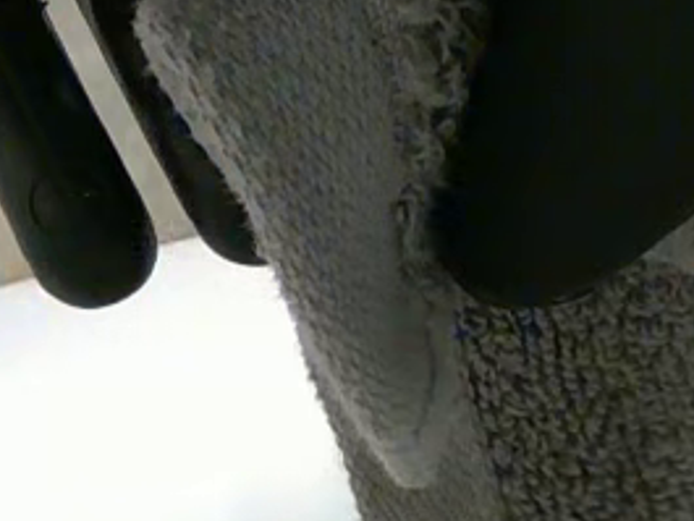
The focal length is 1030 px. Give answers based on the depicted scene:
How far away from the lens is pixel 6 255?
24.70 inches

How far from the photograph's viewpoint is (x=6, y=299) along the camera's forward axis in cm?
60.3

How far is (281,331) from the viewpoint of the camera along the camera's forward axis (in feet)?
1.46

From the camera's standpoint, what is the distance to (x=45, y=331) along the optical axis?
52.5cm

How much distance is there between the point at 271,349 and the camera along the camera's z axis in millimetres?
424

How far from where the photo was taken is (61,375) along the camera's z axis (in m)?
0.46

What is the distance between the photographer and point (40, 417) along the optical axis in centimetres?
42.2

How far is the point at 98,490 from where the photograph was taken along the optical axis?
0.35 meters

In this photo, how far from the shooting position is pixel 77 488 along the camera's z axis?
353 millimetres
